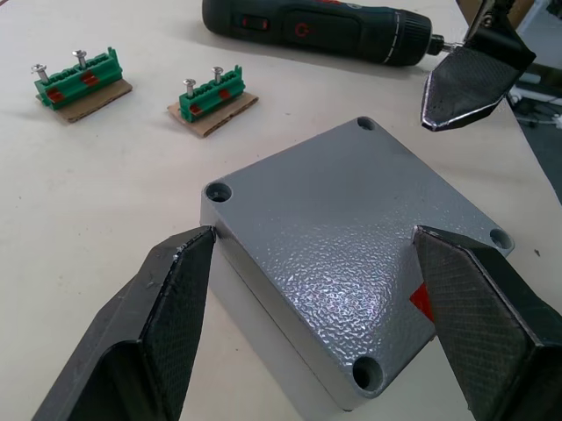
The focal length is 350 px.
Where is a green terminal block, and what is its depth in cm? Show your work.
Position in the image: (207, 96)
Endpoints: (207, 83), (219, 105)
Span in the image = sqrt((219 - 207)^2 + (105 - 83)^2) = 25 px
Physical span ≈ 1.5 cm
Distance = focal length * physical span / span in the image = 350 * 1.5 / 25 = 21.0 cm
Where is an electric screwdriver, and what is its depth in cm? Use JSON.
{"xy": [395, 37], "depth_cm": 25.2}
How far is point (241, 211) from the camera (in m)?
0.103
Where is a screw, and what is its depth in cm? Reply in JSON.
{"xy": [79, 53], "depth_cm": 18.2}
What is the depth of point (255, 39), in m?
0.257
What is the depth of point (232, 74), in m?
0.212
